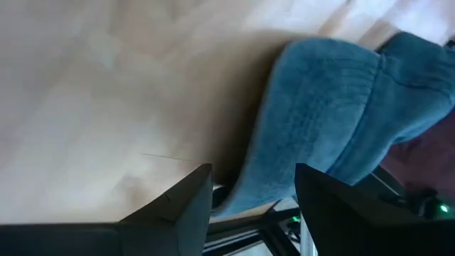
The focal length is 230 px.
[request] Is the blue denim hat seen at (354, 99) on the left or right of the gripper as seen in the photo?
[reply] It's right for the blue denim hat seen at (354, 99).
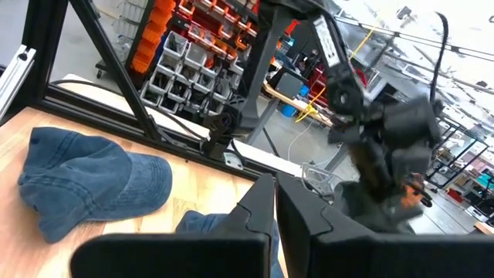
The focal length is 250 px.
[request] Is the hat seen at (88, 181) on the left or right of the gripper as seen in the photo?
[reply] It's left for the hat seen at (88, 181).
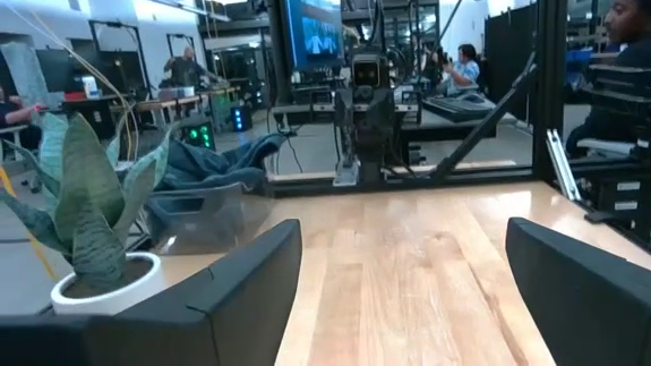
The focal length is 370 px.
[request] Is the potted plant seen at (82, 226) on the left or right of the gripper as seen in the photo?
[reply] It's left for the potted plant seen at (82, 226).
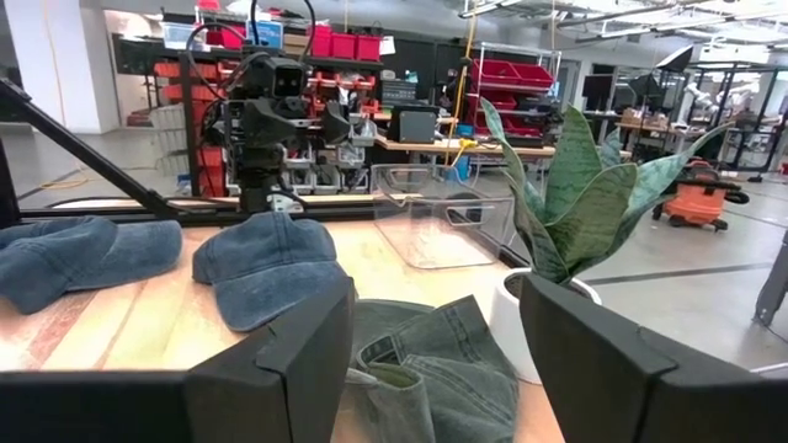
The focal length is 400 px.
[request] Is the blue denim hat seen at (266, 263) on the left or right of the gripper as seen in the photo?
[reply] It's left for the blue denim hat seen at (266, 263).
